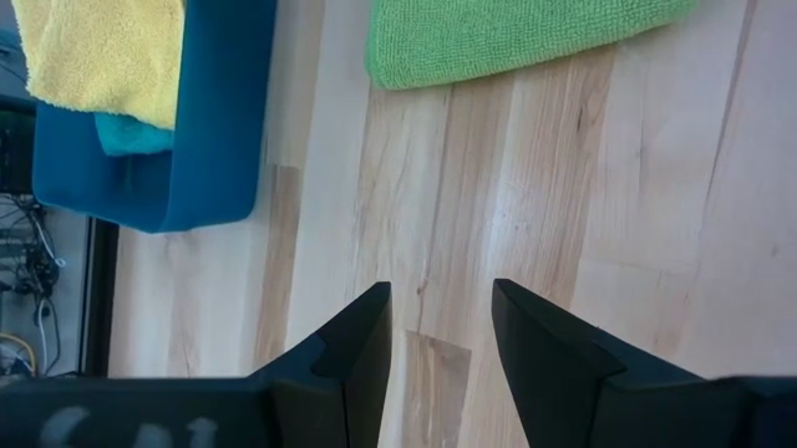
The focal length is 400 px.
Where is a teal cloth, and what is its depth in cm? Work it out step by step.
Position in the image: (131, 135)
Opposite edges: (133, 118), (133, 153)
Apparent size = 153 - 118 = 35 px
Real size: about 2.8 cm
Distance from the camera = focal length * real size / apparent size = 400 * 2.8 / 35 = 32.0 cm
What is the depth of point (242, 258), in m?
0.30
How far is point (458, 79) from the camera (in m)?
0.20
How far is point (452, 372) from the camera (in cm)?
21.7
